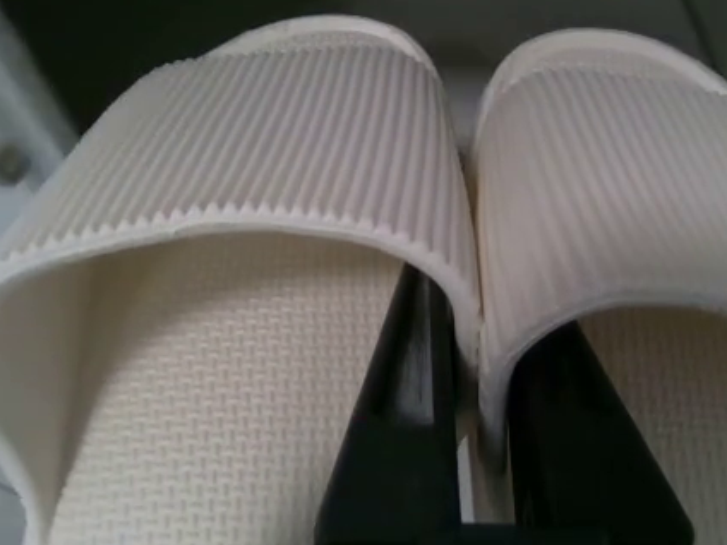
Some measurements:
Q1. Need depth of pixel (19,143) from the camera. (in centimetres) A rough figure will do. Leave out the unit.
A1. 21

Q2. How far away from the viewer does pixel (0,381) sit? (in centimetres) A rough figure will do. Leave out the unit.
A2. 12

Q3. Who is nearer to the camera, pixel (91,338) or pixel (47,132)?
A3. pixel (91,338)

Q4. Give me the depth of pixel (570,45). (in centimetres) A rough figure will do. Leave out the unit.
A4. 16

Q5. camera to pixel (2,324) longer than camera to pixel (12,172)? (yes/no)
A5. No.

